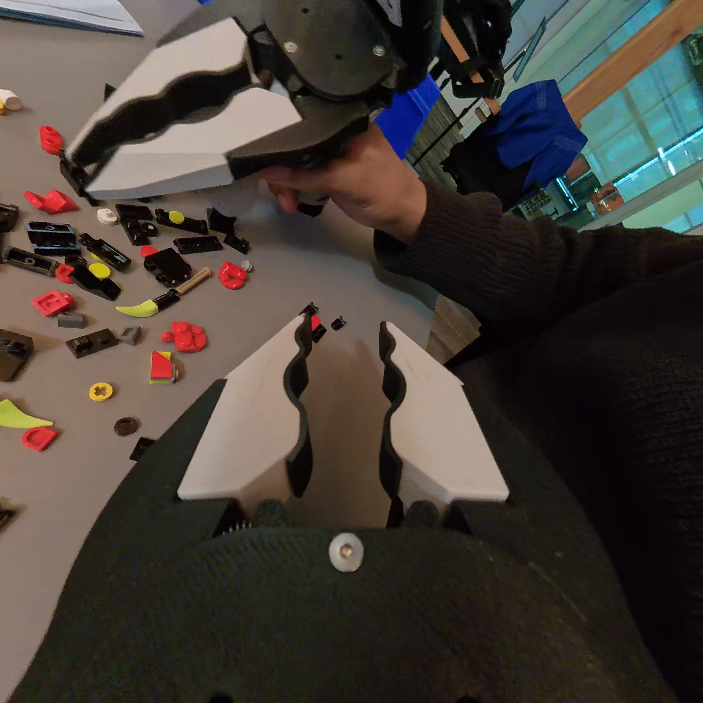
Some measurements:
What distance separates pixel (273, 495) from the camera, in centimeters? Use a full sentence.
Pixel (273, 495) sits 6.7 cm from the camera.
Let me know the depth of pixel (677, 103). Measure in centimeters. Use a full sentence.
The distance from the camera to pixel (677, 103) is 380.3 cm.
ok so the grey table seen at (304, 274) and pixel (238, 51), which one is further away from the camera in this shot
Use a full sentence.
For the grey table seen at (304, 274) versus pixel (238, 51), the deeper object is the grey table seen at (304, 274).
